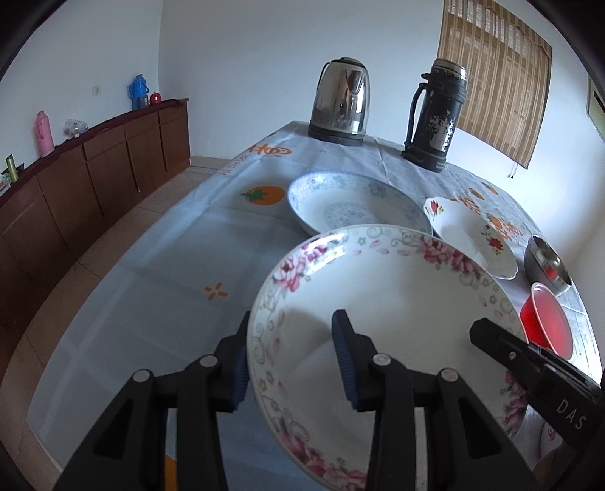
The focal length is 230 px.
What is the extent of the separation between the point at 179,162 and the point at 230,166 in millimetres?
2176

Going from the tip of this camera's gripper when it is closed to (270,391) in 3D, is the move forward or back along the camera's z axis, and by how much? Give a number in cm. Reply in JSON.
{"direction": "back", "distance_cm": 4.7}

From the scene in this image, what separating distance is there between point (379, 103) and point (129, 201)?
218.0cm

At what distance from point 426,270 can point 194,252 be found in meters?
0.208

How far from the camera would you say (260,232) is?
0.244 meters

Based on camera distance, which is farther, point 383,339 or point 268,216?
point 268,216

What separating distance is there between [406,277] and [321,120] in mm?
531

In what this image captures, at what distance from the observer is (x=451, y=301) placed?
0.459 feet

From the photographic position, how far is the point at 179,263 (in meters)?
0.201

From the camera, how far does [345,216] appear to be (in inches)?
10.90

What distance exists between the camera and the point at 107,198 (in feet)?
4.271

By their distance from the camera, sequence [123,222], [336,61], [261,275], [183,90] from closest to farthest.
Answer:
[261,275] < [336,61] < [123,222] < [183,90]

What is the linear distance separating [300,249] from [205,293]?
97 millimetres

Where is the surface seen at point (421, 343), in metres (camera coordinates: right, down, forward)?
(0.081, 0.055, 0.127)

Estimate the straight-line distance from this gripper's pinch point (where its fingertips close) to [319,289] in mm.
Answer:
25

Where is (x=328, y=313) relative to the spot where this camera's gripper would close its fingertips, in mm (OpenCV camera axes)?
(20, -1, 6)

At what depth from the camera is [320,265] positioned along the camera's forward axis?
0.484 ft

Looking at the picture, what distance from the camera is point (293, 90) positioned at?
152.8 centimetres

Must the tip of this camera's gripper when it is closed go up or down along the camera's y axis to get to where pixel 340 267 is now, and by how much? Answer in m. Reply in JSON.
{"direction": "up", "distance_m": 0.029}

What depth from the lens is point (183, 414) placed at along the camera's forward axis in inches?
1.93

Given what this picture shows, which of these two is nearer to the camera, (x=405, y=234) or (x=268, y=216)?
(x=405, y=234)

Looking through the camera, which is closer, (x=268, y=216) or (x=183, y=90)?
(x=268, y=216)

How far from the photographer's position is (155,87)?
62.68 inches

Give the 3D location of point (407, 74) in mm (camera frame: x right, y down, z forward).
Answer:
(837, -1388, 1171)

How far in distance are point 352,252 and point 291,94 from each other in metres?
1.944

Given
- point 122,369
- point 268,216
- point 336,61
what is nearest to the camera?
point 122,369

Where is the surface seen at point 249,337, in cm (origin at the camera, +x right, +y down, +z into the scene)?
(-1.9, 3.3, 9.1)
